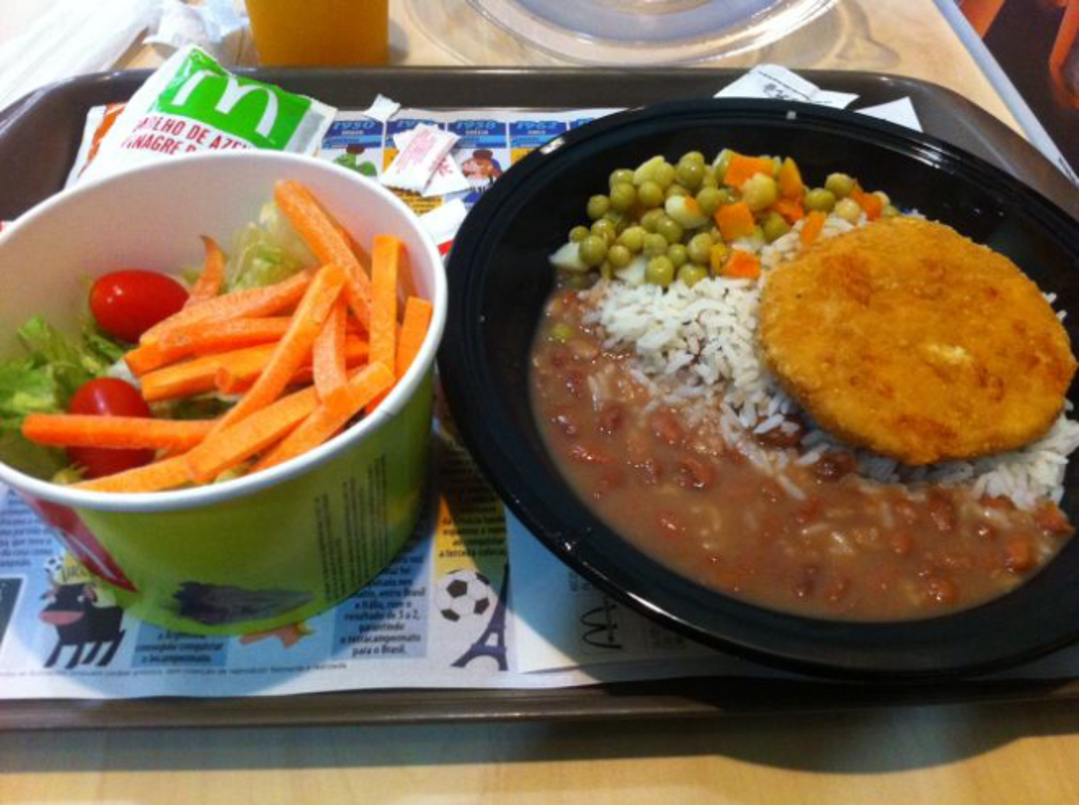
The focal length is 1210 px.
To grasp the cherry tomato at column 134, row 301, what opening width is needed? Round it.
Approx. 2 cm
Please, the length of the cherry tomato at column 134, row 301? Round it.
Approx. 3 cm
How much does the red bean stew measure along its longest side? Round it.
Approx. 15 cm
